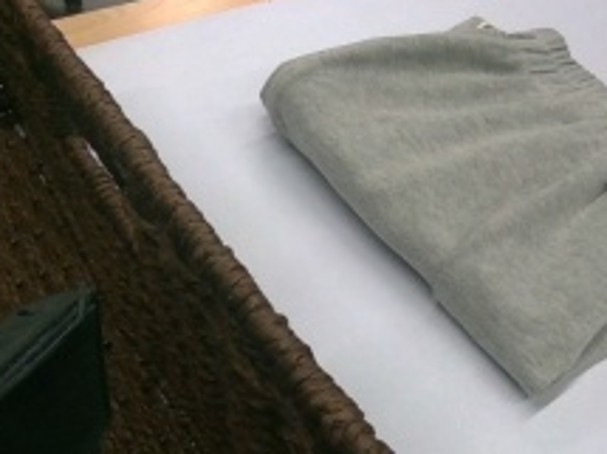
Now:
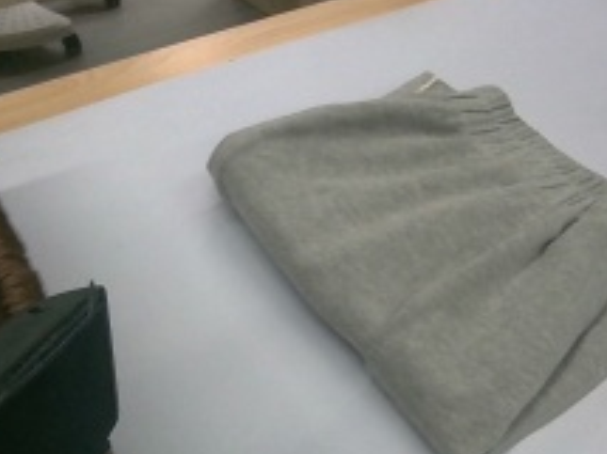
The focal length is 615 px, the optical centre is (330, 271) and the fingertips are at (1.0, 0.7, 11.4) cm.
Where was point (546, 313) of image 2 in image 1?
out of view
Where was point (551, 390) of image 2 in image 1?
out of view
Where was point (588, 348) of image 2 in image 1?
out of view
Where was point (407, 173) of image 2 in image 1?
[467, 107]
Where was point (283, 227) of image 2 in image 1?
[346, 153]
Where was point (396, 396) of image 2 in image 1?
[465, 321]
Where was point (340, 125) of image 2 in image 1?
[399, 57]
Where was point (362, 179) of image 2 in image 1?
[422, 111]
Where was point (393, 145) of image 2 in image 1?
[452, 80]
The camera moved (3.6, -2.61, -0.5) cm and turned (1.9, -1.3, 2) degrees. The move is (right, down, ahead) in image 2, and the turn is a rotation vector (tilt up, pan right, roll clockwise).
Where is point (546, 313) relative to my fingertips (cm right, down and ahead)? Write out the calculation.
In image 1: out of view, so can't triangulate
Depth ~ 26.6 cm
Right of the camera = (x - centre x) * depth / focal length = (546 - 330) * 26.6 / 615 = 9.3 cm
Down from the camera = (y - centre y) * depth / focal length = (313 - 271) * 26.6 / 615 = 1.8 cm
From the fingertips = (right, down, depth) - fingertips = (9.3, 1.8, 26.6) - (1.0, 0.7, 11.4) = (8.3, 1.1, 15.2) cm
Between the fingers? no
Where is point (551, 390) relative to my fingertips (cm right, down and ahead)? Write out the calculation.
In image 1: out of view, so can't triangulate
Depth ~ 26.4 cm
Right of the camera = (x - centre x) * depth / focal length = (551 - 330) * 26.4 / 615 = 9.5 cm
Down from the camera = (y - centre y) * depth / focal length = (390 - 271) * 26.4 / 615 = 5.1 cm
From the fingertips = (right, down, depth) - fingertips = (9.5, 5.1, 26.4) - (1.0, 0.7, 11.4) = (8.5, 4.4, 15.0) cm
Between the fingers? no
